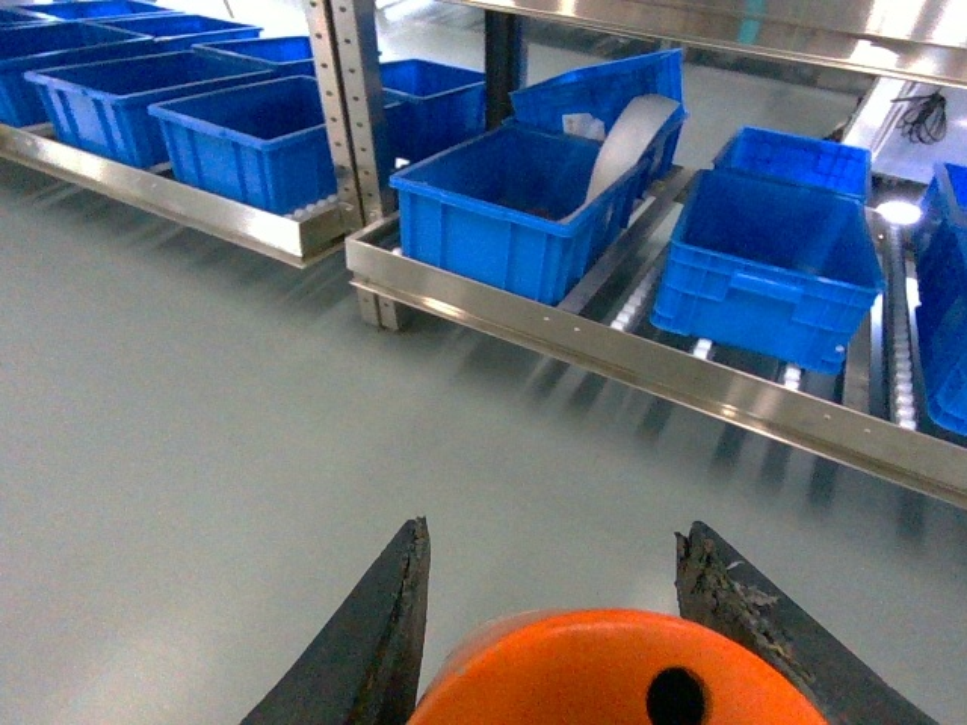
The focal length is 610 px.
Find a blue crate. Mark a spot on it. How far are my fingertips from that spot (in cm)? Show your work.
Where the fingertips would meet: pixel (546, 514), depth ≈ 10.1 cm
Blue crate: pixel (774, 272), depth ≈ 92.2 cm
Forward = object depth - fingertip depth = 92.2 - 10.1 = 82.1 cm
Right of the fingertips ≈ 42.3 cm
Down from the fingertips ≈ -18.5 cm
Distance = √(forward² + right² + down²) = √(82.1² + 42.3² + (-18.5)²) = 94.2 cm
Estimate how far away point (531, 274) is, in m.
1.049
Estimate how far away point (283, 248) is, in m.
1.290
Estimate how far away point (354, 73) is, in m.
1.092
